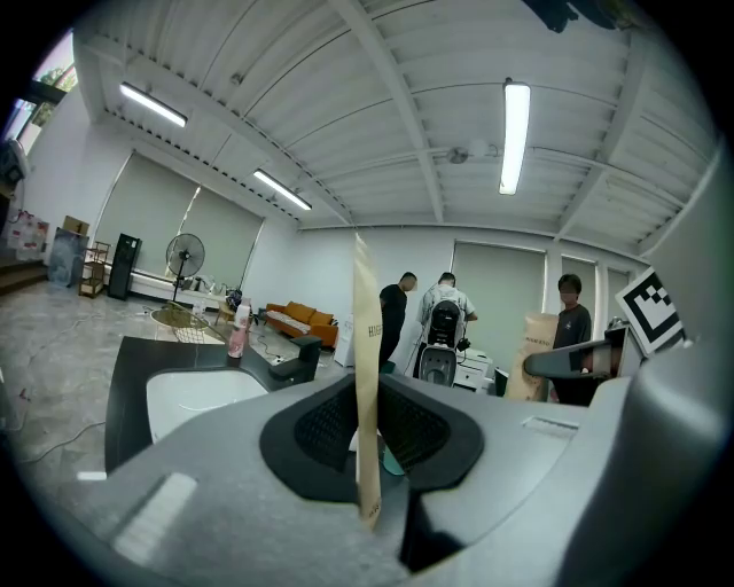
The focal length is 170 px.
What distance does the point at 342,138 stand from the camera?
1723 millimetres

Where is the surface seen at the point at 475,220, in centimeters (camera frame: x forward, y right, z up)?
(250.5, 181.4, 117.6)

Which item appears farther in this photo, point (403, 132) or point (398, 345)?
point (398, 345)

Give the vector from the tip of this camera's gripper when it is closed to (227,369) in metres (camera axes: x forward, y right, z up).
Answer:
(0.329, -0.452, -0.200)

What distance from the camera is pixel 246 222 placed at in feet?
12.206

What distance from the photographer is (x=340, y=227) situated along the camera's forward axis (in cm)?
418.2

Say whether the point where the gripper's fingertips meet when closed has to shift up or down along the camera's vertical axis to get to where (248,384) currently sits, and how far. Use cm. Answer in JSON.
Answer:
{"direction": "down", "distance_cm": 23.1}

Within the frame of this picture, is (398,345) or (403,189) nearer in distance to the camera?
(403,189)

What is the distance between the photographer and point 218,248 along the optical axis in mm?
3286

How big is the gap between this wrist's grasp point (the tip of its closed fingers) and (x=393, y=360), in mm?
3059

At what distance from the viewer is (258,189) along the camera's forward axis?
10.909ft

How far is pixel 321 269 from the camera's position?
413.8 cm

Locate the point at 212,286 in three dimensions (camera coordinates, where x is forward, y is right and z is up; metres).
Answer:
(3.246, -3.566, 0.113)

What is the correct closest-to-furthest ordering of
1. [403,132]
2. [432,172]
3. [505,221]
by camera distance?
[403,132] → [432,172] → [505,221]

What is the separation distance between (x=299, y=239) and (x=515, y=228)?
5.100 meters

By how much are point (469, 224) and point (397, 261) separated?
1.461 meters

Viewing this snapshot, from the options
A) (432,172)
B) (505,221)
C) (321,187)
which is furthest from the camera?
(321,187)

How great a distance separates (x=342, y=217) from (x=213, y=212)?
9.905ft

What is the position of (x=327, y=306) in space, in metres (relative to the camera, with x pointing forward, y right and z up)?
(3.817, -0.878, -0.354)

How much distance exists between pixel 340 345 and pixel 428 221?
2.701m

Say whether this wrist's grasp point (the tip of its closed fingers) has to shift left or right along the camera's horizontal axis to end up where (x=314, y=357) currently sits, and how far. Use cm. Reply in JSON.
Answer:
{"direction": "left", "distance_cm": 14.2}

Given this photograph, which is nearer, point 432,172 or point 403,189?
point 432,172

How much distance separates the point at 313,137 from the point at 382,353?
9.941 feet

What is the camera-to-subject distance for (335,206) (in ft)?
10.703

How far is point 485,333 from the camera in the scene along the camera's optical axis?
2458mm

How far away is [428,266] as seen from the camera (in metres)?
3.017

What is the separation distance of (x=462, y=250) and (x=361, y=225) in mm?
2106
